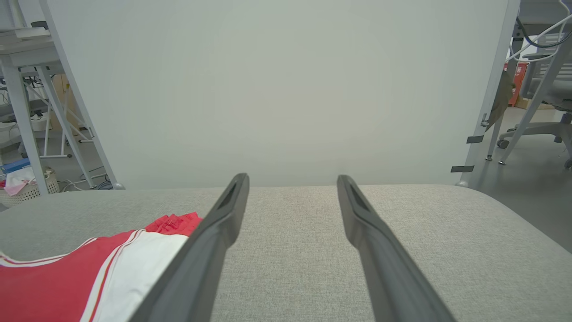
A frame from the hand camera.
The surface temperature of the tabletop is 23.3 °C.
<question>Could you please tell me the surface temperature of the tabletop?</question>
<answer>It is 23.3 °C.</answer>
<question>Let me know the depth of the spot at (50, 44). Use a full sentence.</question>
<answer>The camera is separated from the spot at (50, 44) by 73.1 cm.</answer>
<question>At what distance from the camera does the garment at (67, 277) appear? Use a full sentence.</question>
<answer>The depth of the garment at (67, 277) is 24.3 cm.</answer>
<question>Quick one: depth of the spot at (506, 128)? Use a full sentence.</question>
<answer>From the lens, the spot at (506, 128) is about 180.6 cm away.</answer>
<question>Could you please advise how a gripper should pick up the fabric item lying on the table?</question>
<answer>Pinch a raised fold of the fabric gently between the fingers and lift it slowly so that it doesn't snag or slip.</answer>
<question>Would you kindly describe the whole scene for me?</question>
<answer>Two dark gripper fingers reach over a grey tabletop, with a piece of cloth lying at the left. A large pale panel stands behind the table. Beyond its edges, parts of a cluttered room can be seen, including a desk on the left and an office chair on the right.</answer>
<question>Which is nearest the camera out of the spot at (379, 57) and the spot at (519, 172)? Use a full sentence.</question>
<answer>The nearer to the camera, of the spot at (379, 57) and the spot at (519, 172), is the spot at (379, 57).</answer>
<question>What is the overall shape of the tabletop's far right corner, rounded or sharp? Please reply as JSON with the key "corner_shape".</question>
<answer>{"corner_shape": "rounded"}</answer>
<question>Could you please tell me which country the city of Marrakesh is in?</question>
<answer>Marrakesh is in Morocco.</answer>
